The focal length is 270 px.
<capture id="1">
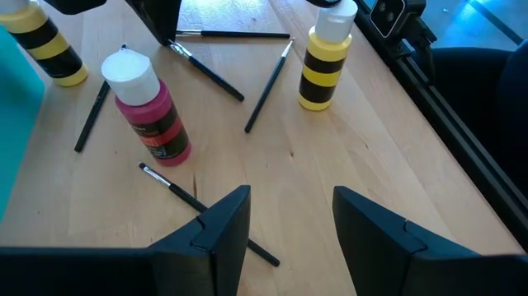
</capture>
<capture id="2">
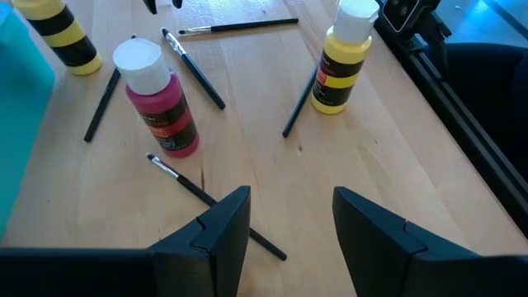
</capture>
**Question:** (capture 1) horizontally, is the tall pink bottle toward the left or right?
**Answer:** left

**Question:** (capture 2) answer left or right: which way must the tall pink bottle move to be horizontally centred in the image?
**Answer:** right

